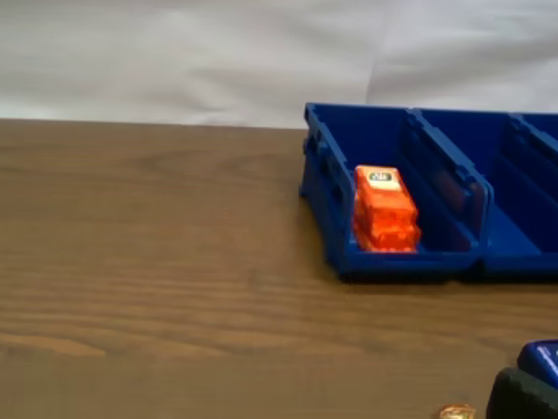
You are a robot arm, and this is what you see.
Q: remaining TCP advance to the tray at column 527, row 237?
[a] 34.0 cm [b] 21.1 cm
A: [a]
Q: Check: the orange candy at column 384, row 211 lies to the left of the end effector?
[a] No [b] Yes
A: [a]
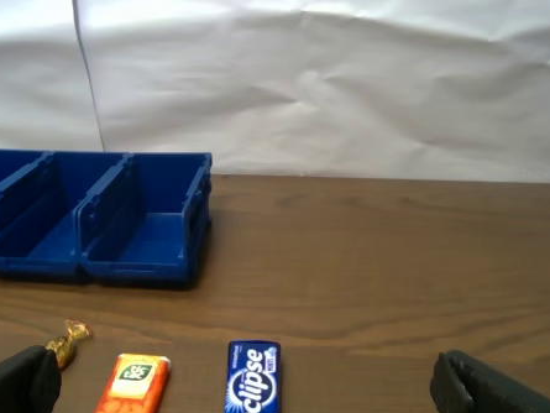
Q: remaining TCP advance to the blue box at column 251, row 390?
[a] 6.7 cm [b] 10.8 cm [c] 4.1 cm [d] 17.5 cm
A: [b]
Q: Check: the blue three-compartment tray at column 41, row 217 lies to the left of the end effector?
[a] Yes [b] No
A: [a]
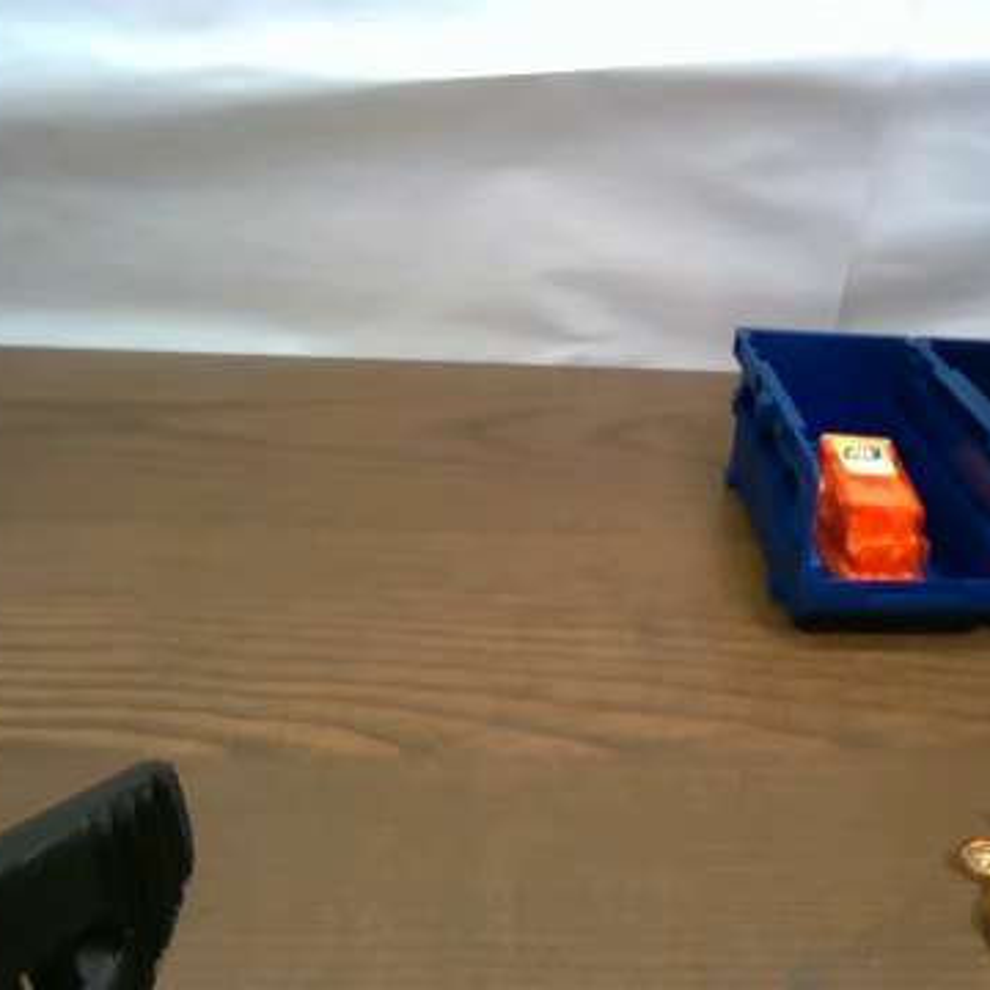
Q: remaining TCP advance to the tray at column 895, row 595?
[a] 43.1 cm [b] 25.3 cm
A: [b]
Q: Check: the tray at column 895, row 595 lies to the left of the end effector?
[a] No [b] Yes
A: [a]
